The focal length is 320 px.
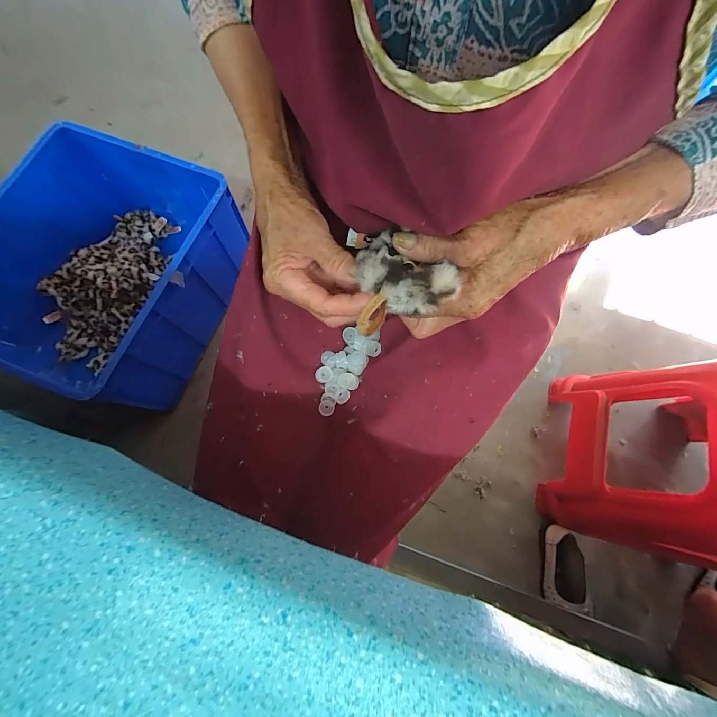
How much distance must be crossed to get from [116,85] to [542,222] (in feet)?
5.814

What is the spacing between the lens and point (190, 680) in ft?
0.418

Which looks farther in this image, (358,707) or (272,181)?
(272,181)

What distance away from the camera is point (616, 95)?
0.146 meters

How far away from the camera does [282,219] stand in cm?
23.5

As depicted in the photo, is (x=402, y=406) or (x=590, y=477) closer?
(x=402, y=406)

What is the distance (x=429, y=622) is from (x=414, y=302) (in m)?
0.174

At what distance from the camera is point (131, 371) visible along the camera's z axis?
68.7cm

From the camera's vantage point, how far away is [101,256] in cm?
91.7

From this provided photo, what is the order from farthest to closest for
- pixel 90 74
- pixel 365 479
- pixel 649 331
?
1. pixel 90 74
2. pixel 649 331
3. pixel 365 479

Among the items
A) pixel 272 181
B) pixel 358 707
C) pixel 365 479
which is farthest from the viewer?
pixel 365 479

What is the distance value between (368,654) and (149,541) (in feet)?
0.345

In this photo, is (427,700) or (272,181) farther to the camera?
(272,181)

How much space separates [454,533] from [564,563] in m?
0.259

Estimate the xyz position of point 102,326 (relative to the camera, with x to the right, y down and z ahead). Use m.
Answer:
(-0.725, -0.091, 0.908)

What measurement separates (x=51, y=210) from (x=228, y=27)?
0.942 metres

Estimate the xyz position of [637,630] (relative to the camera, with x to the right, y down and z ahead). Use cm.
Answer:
(65.5, 63.8, 75.0)

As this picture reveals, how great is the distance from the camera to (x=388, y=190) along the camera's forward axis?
188mm

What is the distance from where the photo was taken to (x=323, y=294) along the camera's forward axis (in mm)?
242

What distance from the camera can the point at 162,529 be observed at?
0.481 ft

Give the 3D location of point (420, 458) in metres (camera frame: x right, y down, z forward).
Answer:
(0.056, 0.090, 0.289)

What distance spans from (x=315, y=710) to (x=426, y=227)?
240 mm

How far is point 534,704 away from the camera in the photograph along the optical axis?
0.128m
